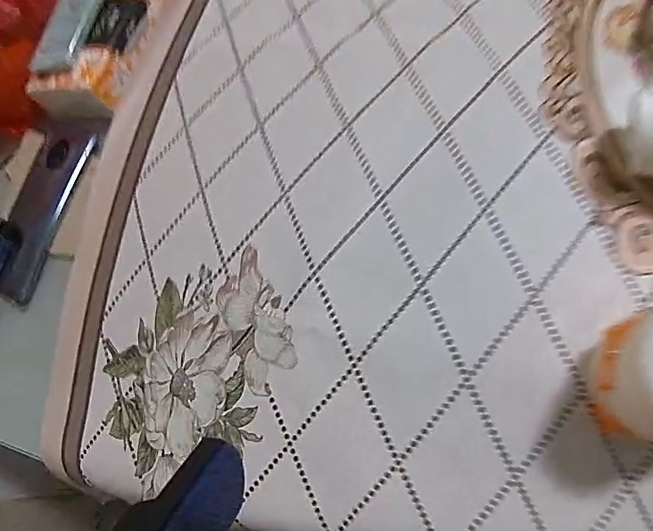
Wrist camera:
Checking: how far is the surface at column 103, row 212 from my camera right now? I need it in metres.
0.416 m
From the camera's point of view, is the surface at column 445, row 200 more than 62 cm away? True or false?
False
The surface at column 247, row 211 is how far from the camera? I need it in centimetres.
37.5 cm
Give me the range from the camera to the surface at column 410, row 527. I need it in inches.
11.2 in
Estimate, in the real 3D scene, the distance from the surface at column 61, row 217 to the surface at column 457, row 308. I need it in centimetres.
33.4 cm
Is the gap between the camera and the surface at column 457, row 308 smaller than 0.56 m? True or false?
True
